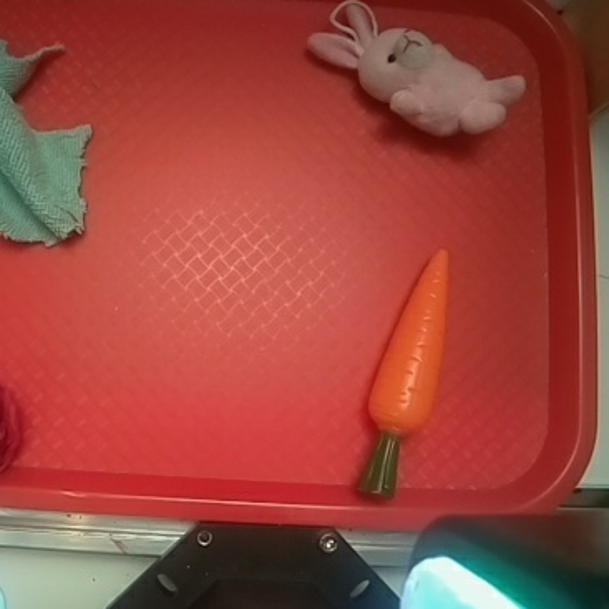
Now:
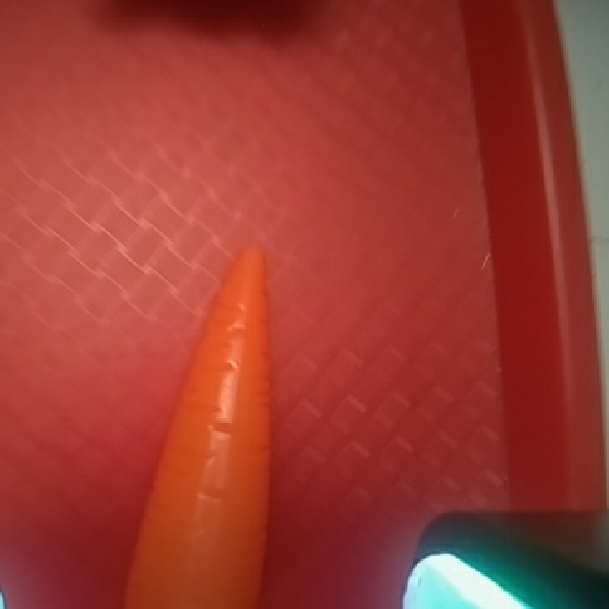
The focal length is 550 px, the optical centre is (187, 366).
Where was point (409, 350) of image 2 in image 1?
[492, 306]
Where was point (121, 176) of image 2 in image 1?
[363, 203]
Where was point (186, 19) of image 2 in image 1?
[401, 135]
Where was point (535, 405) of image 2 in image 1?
[553, 340]
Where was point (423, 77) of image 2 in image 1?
[511, 177]
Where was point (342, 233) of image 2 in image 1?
[465, 245]
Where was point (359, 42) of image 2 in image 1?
[482, 156]
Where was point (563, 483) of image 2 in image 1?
[565, 379]
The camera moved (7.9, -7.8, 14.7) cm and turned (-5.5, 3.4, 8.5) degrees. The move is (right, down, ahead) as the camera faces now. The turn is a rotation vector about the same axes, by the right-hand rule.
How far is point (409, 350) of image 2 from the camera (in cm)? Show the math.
In image 1: (492, 306)
Lens distortion: too large to triangulate
Depth ≈ 14.5 cm
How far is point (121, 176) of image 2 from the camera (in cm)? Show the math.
In image 1: (363, 203)
Lens distortion: small
With the camera's turn undone = (363, 203) rotated by (5.5, -3.4, -8.5) degrees = (303, 124)
Shift in x = 303 - 121 = 182 px
Pixels from centre = 303 - 187 = 116 px
Depth = (focal length × move right - pixels from centre × move ahead) / shift = (550 × 7.9 - 116 × 14.7) / 182 = (4345 - 1705.2) / 182 = 2639.8 / 182 = 14.5 cm
